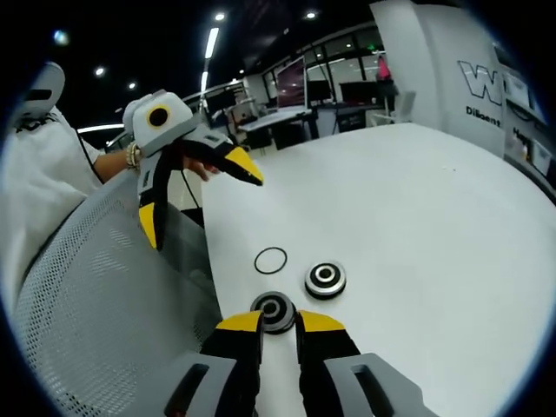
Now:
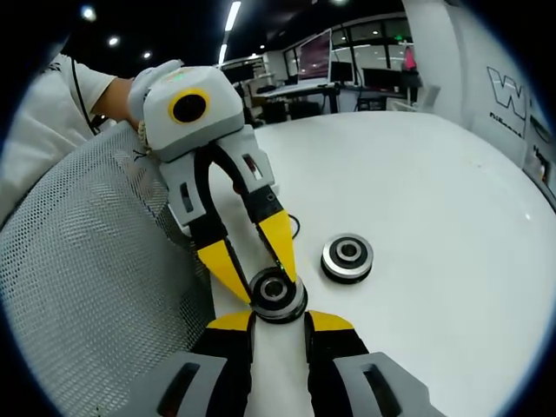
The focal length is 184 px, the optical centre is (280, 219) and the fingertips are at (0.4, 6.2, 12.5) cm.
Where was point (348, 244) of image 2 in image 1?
[325, 269]
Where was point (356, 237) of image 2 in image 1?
[331, 262]
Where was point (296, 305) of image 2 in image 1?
[287, 319]
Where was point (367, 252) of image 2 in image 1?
[340, 273]
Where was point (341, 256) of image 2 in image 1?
[320, 279]
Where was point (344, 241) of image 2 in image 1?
[321, 266]
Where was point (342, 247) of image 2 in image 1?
[320, 271]
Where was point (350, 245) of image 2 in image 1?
[326, 269]
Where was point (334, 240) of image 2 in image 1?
[313, 266]
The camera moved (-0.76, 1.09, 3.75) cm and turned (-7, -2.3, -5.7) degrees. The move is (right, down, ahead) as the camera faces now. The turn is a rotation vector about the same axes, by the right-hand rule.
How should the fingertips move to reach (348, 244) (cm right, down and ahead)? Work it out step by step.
Match in image 1: (325, 269)
Lens distortion: too large to triangulate
Depth ≈ 14.1 cm
Right of the camera ≈ 5.5 cm
Down from the camera ≈ 2.0 cm
Offset = (right, down, depth) − fingertips = (5.5, 2.0, 14.1) − (0.4, 6.2, 12.5) = (5.1, -4.2, 1.6) cm
Between the fingers? no
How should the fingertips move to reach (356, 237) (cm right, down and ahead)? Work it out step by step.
Match in image 1: (331, 262)
Lens distortion: too large to triangulate
Depth ≈ 14.6 cm
Right of the camera ≈ 6.4 cm
Down from the camera ≈ 1.5 cm
Offset = (right, down, depth) − fingertips = (6.4, 1.5, 14.6) − (0.4, 6.2, 12.5) = (6.0, -4.7, 2.1) cm
Between the fingers? no
